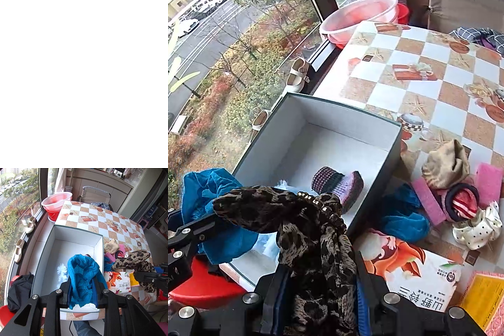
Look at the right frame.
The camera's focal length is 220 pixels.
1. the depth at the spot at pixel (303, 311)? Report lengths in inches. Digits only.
3.1
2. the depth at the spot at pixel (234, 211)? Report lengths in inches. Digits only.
4.1
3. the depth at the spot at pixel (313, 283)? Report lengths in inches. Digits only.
3.5
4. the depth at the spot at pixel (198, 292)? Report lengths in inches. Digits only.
16.3
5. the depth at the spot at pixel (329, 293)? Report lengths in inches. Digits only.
3.5
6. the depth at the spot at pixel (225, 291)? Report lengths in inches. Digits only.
18.6
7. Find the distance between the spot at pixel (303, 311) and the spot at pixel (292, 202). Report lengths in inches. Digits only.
2.1
